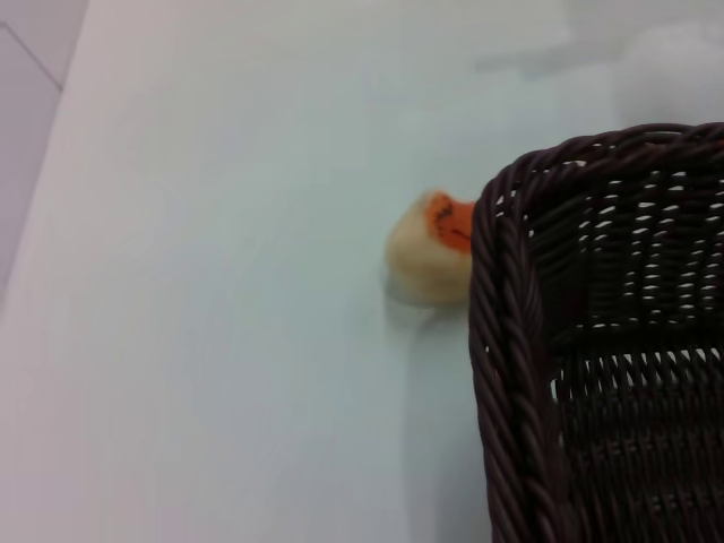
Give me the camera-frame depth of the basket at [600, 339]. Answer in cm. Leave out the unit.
34.1
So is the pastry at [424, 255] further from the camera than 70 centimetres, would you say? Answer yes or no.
No.
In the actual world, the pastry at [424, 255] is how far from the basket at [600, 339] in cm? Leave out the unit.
9.6
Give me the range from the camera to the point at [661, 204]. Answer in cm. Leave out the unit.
27.8
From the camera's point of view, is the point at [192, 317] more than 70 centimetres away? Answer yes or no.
No.
